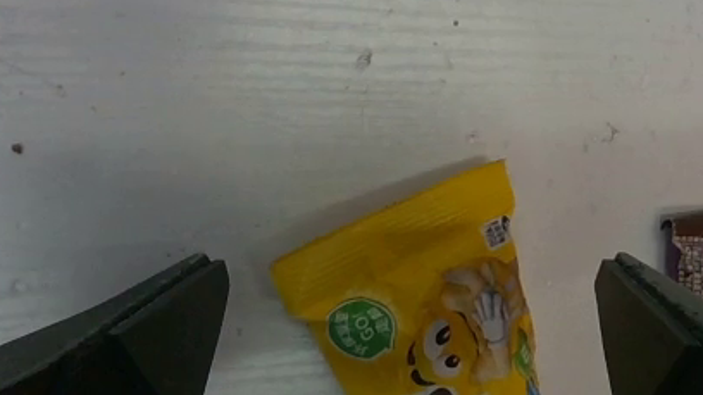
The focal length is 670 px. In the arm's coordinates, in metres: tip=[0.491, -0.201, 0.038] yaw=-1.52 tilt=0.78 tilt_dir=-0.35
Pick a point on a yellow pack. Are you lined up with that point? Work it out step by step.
Yellow pack: at (407, 295)
Spot straight below the gripper: (392, 295)
Offset right in the image ≈ 0.004 m
Offset up in the image ≈ 0.000 m
Image right, in the arm's axes = (cos(yaw), sin(yaw)) = (cos(-1.52), sin(-1.52)) = (0.051, -0.999)
Image up, in the arm's axes = (-sin(yaw), cos(yaw)) = (0.999, 0.051)
Move = offset right · image right + offset up · image up = 0.004 · (0.051, -0.999) + 0.000 · (0.999, 0.051) = (0.000, -0.004) m
New position = tip + move = (0.491, -0.201) + (0.000, -0.004) = (0.491, -0.205) m
Length of the move = √(0.000² + (-0.004)²) = 0.004 m
Lined up (within 0.02 m)? 0.004 < 0.02, so yes
